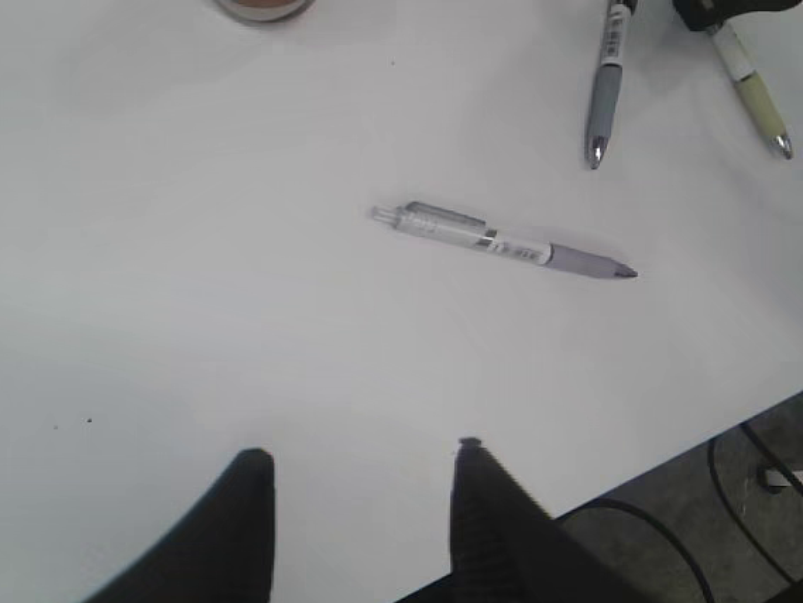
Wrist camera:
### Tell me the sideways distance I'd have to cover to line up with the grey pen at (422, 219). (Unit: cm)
right: 3.0

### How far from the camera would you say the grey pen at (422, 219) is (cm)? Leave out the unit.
32.8

